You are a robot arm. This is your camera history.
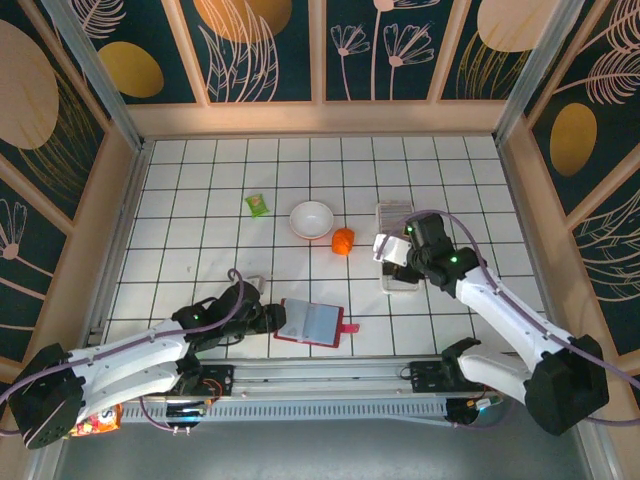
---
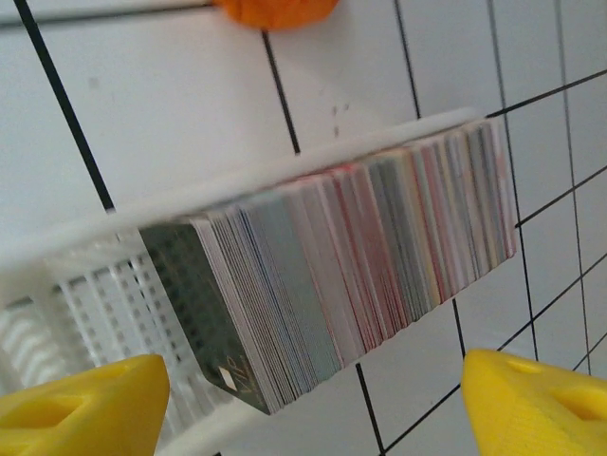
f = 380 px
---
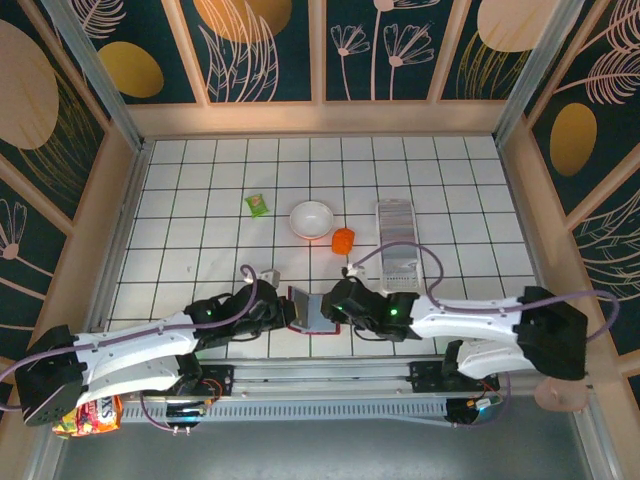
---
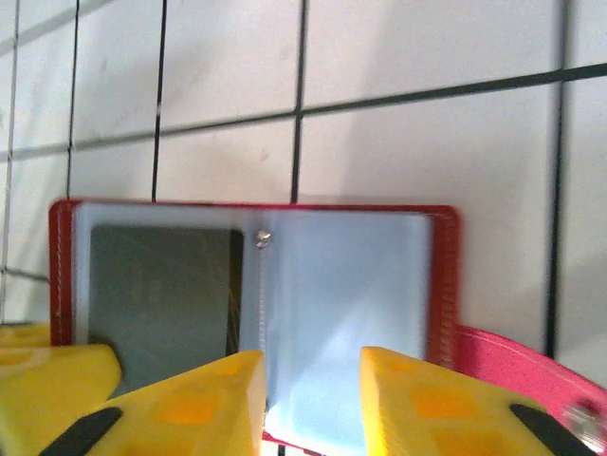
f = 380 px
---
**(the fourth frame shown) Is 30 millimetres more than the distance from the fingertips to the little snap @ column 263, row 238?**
no

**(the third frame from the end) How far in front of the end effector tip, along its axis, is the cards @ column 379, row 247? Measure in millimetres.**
81 millimetres

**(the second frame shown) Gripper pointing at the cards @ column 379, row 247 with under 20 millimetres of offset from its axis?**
no

